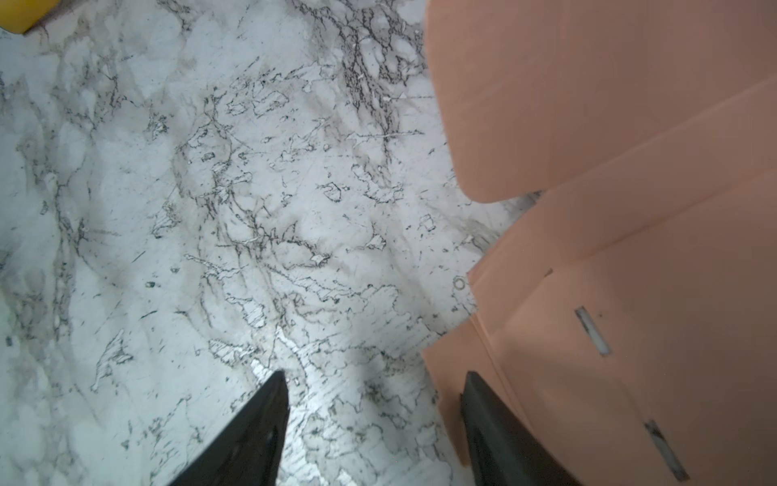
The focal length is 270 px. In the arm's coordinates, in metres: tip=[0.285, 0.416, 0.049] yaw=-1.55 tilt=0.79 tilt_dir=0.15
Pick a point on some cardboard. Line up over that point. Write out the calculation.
Cardboard: pixel (543, 63)
Where the gripper would land: (390, 376)
Error right in the picture ≈ 0.051 m
Error up in the picture ≈ 0.083 m
Picture right, in the arm's axes = (cos(yaw), sin(yaw)) = (cos(-1.55), sin(-1.55)) = (0.021, -1.000)
Picture up, in the arm's axes = (-sin(yaw), cos(yaw)) = (1.000, 0.021)
Move = error right × picture right + error up × picture up = 0.051 × (0.021, -1.000) + 0.083 × (1.000, 0.021) = (0.084, -0.049) m
New position = tip + move = (0.285, 0.416) + (0.084, -0.049) = (0.369, 0.367) m
Length of the move = √(0.084² + (-0.049)²) = 0.097 m
Lined up to begin with (within 0.02 m)? 0.097 ≥ 0.02, so no
